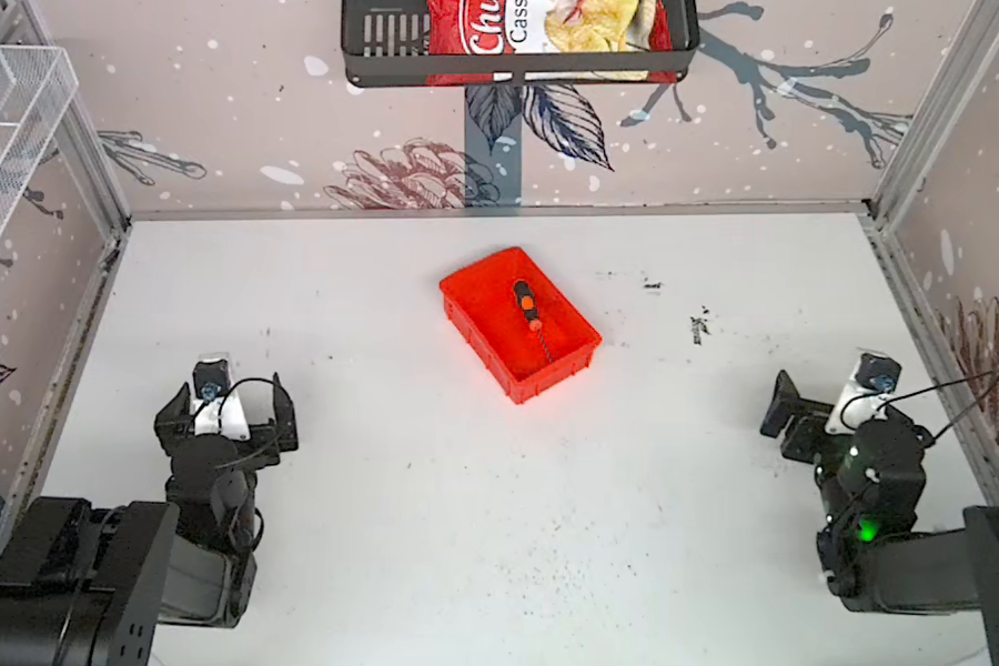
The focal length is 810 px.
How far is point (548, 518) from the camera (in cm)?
92.2
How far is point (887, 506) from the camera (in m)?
0.710
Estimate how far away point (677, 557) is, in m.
0.906
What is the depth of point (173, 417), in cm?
83.0
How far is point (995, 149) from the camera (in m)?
1.053
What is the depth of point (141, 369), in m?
1.063
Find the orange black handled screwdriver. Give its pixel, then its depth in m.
(525, 296), 1.098 m
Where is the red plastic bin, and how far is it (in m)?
(482, 304), 1.088 m
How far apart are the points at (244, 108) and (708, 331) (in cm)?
71.3
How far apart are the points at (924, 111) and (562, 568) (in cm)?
81.2
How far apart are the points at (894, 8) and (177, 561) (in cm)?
103.2
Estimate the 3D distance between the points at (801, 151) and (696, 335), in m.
0.345
